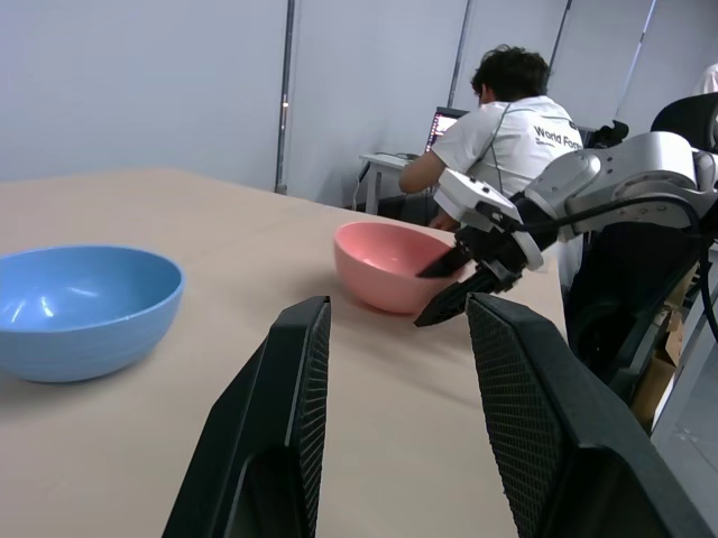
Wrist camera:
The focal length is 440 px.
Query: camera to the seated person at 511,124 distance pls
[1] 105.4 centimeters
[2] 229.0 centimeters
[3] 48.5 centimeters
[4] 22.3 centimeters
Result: [1] 105.4 centimeters
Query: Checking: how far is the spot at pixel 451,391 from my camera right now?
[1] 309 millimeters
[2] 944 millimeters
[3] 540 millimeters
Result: [1] 309 millimeters
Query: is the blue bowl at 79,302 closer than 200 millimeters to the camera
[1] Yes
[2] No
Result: [2] No
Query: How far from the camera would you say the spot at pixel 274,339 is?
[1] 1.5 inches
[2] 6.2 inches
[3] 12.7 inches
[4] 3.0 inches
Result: [4] 3.0 inches
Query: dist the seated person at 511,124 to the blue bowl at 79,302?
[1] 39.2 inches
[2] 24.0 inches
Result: [1] 39.2 inches
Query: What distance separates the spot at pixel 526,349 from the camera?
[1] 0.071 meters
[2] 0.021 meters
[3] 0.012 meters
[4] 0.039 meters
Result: [1] 0.071 meters
